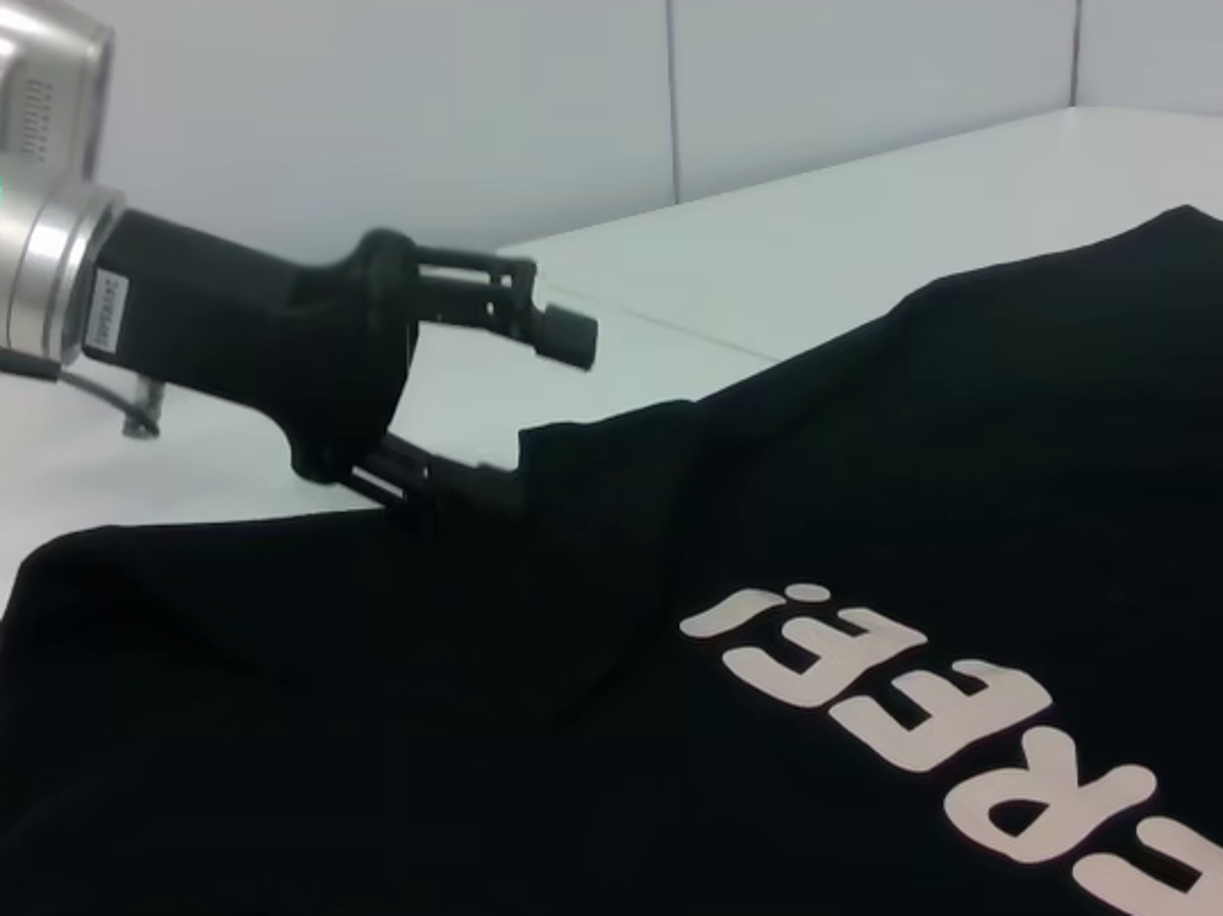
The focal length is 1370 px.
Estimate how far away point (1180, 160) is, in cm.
93.3
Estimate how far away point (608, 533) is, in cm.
47.1
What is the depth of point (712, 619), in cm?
41.5
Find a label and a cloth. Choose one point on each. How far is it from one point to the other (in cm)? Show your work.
Label: at (110, 289), depth ≈ 41.7 cm
Cloth: at (869, 648), depth ≈ 39.3 cm
Difference across the image ≈ 24.7 cm
Depth difference = 41.7 − 39.3 = 2.4 cm
Straight-line distance = √(difference across the image² + depth difference²) = √(24.7² + 2.4²) = 24.8 cm
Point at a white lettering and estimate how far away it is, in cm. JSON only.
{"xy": [1076, 808], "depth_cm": 32.0}
